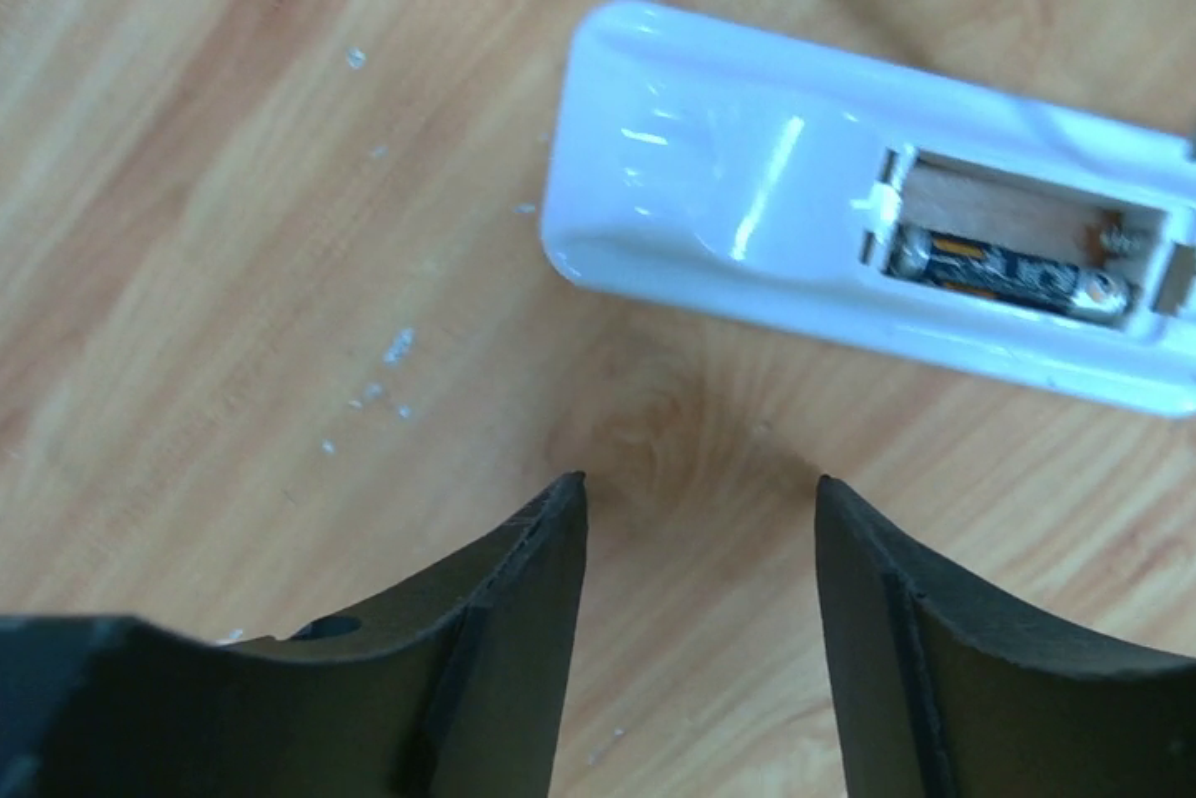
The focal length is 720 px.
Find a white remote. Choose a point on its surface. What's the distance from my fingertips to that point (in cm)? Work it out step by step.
Where the fingertips would meet: at (700, 490), depth ≈ 14.9 cm
White remote: at (738, 167), depth ≈ 12.3 cm
Forward = object depth - fingertip depth = 12.3 - 14.9 = -2.6 cm
Right of the fingertips ≈ 0.7 cm
Down from the fingertips ≈ -5.8 cm
Straight-line distance = sqrt(forward^2 + right^2 + down^2) = sqrt((-2.6)^2 + 0.7^2 + (-5.8)^2) = 6.4 cm
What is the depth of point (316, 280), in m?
0.14
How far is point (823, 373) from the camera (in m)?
0.15
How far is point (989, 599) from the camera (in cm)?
8.9
